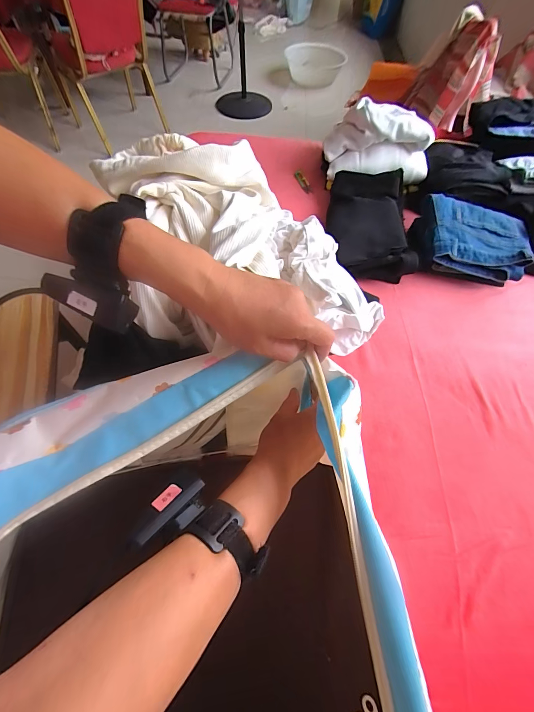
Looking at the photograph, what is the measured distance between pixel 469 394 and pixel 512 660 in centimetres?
39.9

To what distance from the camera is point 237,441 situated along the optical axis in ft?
1.667

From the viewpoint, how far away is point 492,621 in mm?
457

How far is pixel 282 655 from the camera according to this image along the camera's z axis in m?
0.457

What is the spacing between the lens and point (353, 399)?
1.047 feet

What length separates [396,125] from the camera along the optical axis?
2.729 feet

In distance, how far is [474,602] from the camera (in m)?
0.469

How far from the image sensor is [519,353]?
2.252ft

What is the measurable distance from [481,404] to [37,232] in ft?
2.405

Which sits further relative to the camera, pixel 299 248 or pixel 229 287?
pixel 299 248

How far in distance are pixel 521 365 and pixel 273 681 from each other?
0.716 m

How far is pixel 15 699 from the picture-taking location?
14.9 centimetres

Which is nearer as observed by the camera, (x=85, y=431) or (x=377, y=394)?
(x=85, y=431)

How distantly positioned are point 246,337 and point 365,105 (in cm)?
90.4

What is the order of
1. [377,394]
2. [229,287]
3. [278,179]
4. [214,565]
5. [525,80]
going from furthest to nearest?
[525,80], [278,179], [377,394], [229,287], [214,565]

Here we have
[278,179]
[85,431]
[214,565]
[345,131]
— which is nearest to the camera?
[214,565]

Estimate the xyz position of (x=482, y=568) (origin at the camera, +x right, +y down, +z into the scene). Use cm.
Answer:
(33.2, 32.8, 49.3)

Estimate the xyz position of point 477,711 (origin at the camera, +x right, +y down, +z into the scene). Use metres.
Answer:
(0.276, 0.464, 0.418)

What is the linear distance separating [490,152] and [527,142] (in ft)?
0.386

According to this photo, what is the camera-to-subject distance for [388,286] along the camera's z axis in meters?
0.791

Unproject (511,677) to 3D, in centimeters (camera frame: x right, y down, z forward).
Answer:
(32.8, 43.2, 43.0)

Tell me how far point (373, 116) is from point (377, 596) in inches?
39.65
